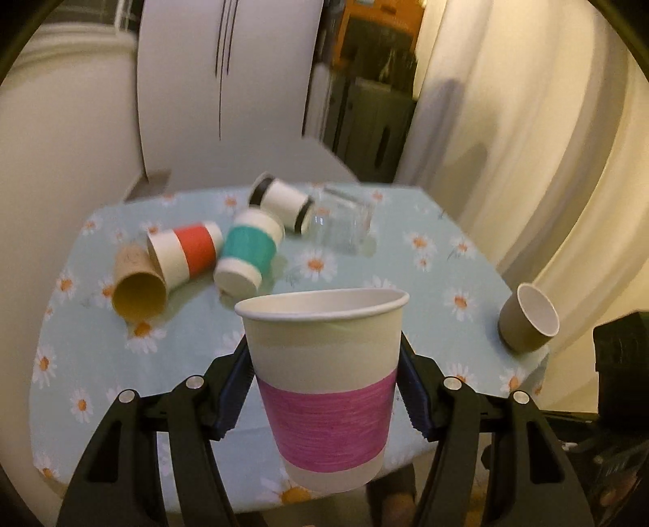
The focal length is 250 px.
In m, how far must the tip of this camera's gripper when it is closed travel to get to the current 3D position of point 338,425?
0.059

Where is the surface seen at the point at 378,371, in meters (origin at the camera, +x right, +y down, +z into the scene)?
(0.017, 0.033, 0.077)

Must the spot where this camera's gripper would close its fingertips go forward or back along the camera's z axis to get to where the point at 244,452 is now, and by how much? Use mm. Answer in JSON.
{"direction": "forward", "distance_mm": 41}

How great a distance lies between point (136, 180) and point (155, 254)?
137.4 centimetres

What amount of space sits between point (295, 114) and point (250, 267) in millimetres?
1393

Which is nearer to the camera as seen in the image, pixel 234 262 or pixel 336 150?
pixel 234 262

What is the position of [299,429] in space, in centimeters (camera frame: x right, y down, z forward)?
(-1.0, 5.7, 7.7)

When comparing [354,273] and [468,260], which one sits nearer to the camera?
[354,273]

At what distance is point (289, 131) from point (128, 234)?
1.302 meters

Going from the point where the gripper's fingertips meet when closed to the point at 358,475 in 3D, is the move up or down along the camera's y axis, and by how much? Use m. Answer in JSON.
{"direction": "down", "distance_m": 0.056}

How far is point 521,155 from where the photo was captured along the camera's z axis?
1.975 ft

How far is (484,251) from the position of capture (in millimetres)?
865

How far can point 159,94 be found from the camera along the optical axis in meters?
0.878

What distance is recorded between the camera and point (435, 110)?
0.842 metres

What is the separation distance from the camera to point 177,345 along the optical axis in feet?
0.750

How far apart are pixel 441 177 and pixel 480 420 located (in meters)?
1.059

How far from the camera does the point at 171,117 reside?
1.013 meters

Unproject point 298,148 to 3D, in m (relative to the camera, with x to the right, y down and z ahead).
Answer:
(-0.093, -0.415, 0.770)

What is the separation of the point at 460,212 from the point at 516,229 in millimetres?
295

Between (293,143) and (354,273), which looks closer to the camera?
(354,273)

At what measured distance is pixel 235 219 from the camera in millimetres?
292

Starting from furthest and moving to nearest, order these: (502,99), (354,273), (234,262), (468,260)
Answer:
(502,99) > (468,260) > (354,273) > (234,262)

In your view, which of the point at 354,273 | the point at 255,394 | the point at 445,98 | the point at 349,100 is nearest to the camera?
the point at 255,394

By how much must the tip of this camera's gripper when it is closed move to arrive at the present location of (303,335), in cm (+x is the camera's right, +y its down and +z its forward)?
(-0.6, -1.7, -6.1)

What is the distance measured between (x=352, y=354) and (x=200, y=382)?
0.052 m

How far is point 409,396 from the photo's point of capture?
8.4cm

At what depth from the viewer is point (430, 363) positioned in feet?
0.285
